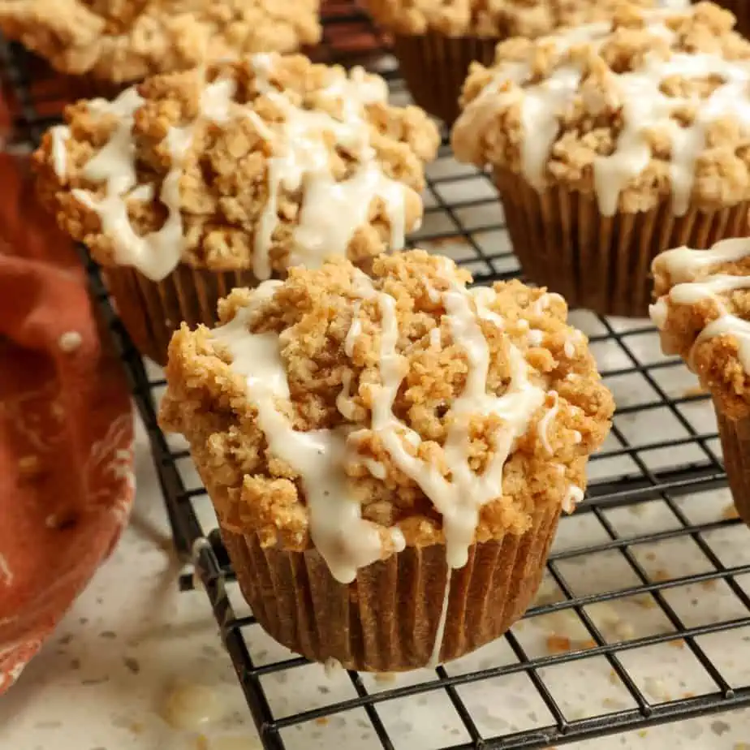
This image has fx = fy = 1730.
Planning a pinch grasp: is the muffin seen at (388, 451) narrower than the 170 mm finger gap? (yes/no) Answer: Yes
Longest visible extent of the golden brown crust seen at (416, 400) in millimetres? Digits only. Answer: 80
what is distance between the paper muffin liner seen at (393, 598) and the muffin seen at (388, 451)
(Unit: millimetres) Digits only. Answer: 33
